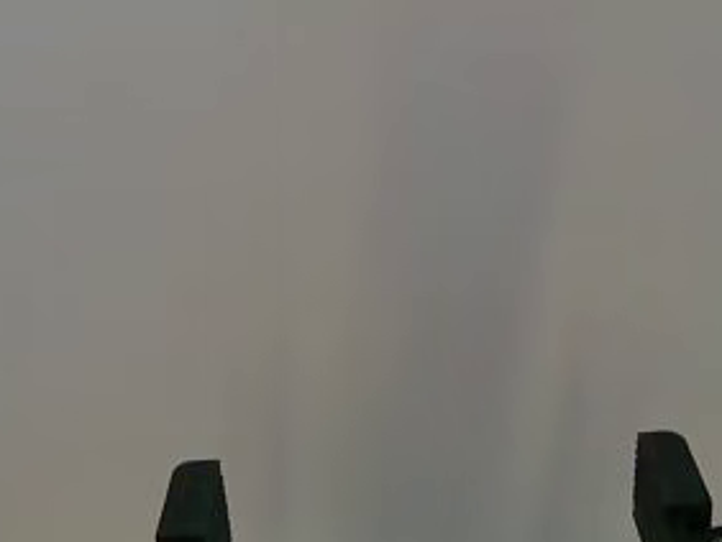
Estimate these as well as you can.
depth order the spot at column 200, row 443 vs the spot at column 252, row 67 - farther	The spot at column 200, row 443.
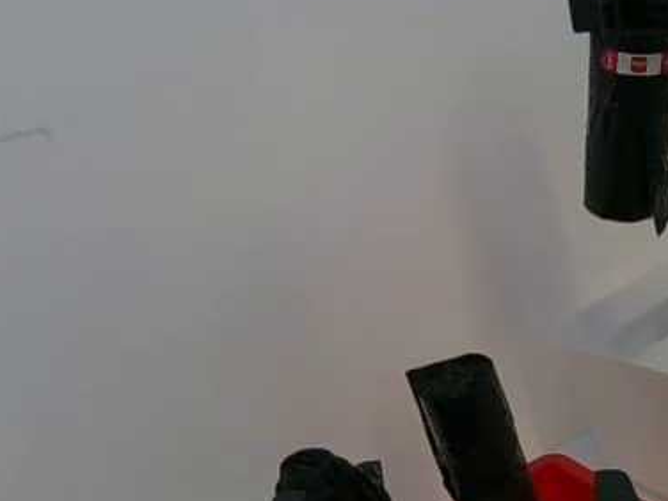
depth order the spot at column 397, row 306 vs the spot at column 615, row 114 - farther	The spot at column 397, row 306.
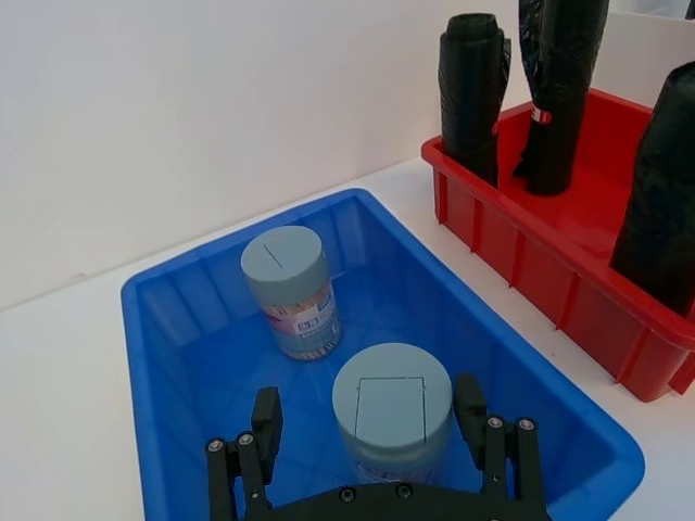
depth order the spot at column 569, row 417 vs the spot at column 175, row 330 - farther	The spot at column 175, row 330.
